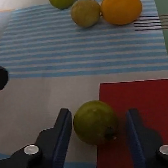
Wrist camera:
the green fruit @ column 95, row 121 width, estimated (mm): 28
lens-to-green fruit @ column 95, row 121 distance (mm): 107
